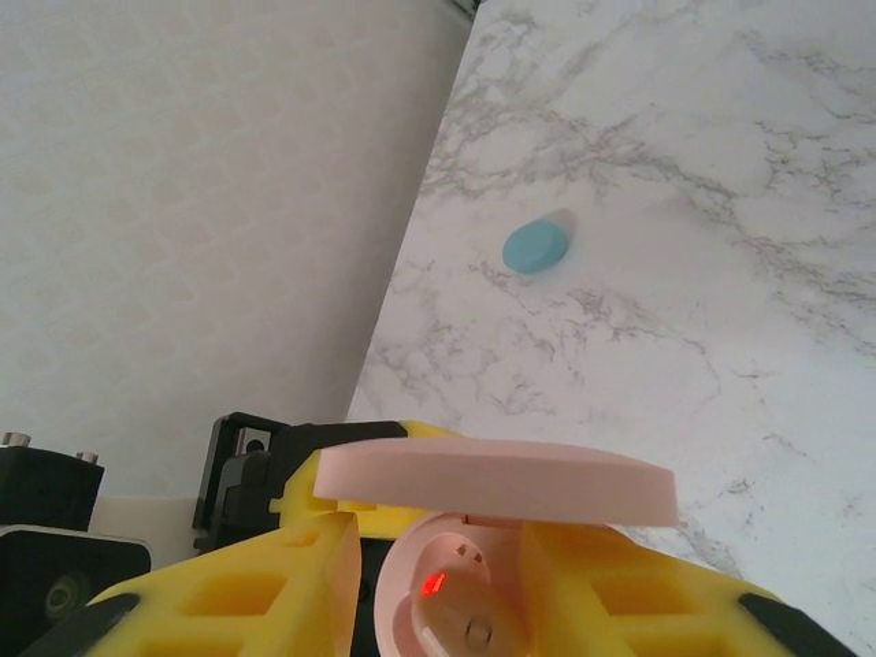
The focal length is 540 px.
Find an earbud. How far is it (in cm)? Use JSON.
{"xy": [460, 616], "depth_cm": 9.5}
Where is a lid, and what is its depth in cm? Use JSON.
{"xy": [545, 482], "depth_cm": 6.7}
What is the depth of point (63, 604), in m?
0.10
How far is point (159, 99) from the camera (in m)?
0.55
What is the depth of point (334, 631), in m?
0.07
